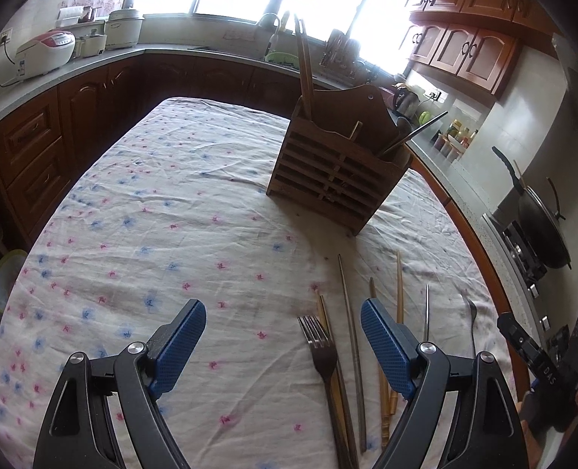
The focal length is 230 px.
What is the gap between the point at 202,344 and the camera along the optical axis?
0.159 m

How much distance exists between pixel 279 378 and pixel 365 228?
25.0cm

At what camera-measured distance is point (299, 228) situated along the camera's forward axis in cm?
28.6

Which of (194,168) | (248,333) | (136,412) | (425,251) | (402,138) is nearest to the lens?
(136,412)

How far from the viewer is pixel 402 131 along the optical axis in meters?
0.267

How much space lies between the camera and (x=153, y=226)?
0.700ft

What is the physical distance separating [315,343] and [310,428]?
0.078 metres

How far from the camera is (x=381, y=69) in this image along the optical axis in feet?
4.935

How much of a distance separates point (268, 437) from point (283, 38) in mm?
1981

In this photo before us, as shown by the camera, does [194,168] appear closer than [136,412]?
No

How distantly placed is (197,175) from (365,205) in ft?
0.739

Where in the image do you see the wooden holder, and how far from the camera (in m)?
(338, 173), 0.269 m

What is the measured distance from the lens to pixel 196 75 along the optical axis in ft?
3.427

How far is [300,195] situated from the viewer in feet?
0.997

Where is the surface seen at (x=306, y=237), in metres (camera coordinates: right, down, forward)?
(0.021, 0.003, 0.280)

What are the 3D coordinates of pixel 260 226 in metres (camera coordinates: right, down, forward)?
(-0.032, -0.009, 0.266)

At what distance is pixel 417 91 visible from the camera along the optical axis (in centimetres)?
147.9

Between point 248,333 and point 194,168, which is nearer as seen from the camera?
point 248,333
